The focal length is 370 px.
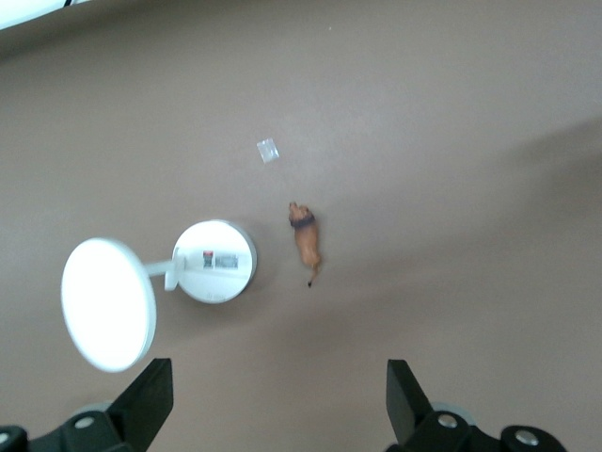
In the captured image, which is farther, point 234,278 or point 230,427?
point 230,427

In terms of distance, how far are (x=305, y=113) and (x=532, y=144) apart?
32.8cm

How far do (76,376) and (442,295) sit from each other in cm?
59.3

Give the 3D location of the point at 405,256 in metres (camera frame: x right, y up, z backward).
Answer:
(0.151, -0.039, -0.538)

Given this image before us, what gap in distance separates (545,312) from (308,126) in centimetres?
44.1

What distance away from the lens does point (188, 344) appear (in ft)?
1.870

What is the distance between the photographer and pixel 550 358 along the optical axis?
537mm

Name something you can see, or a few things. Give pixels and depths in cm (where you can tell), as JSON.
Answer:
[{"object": "small clear scrap", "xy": [268, 150]}, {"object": "lion statue", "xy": [307, 241], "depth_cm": 50.5}]

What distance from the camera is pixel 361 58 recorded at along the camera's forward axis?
51.8cm

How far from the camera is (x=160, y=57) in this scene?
53.5 cm

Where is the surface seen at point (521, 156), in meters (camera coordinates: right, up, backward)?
(0.311, 0.105, -0.517)

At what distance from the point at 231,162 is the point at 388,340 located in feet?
1.169

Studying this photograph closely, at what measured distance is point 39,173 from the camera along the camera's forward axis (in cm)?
56.1

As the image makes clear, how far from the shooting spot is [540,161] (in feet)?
1.691

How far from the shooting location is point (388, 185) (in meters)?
0.532

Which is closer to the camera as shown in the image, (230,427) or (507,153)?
(507,153)

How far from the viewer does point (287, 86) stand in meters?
0.528
